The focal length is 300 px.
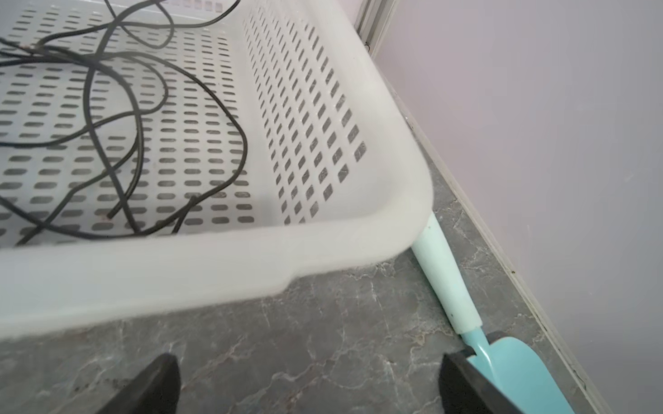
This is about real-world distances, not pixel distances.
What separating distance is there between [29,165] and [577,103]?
384 millimetres

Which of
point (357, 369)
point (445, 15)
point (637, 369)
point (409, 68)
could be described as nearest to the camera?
point (357, 369)

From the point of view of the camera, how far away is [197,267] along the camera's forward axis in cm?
6.8

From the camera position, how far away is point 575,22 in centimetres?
25.0

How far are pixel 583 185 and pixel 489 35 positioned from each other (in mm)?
159

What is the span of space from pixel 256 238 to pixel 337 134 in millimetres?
85

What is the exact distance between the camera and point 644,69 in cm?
22.1

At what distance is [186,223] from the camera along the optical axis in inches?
7.02

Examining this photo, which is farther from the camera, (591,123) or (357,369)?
(591,123)

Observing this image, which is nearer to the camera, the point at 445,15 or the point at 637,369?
the point at 637,369

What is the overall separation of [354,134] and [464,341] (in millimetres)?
146

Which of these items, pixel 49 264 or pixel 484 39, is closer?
pixel 49 264

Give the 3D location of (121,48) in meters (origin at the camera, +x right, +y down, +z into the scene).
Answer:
(-0.182, -0.129, 0.245)

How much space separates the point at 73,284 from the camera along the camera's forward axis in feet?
0.190

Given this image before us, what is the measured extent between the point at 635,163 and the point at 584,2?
0.121 meters

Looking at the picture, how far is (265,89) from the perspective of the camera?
23.3 centimetres

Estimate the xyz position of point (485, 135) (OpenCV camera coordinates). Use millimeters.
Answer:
(154, -68, 319)

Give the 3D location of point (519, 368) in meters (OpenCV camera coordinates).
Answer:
(0.109, 0.089, 0.192)

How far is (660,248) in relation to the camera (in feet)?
0.713

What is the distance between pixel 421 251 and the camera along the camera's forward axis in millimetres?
210

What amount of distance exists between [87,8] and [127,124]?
0.153 metres

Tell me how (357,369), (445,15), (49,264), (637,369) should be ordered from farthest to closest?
(445,15) > (637,369) > (357,369) > (49,264)

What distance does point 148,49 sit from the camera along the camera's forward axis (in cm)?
25.4
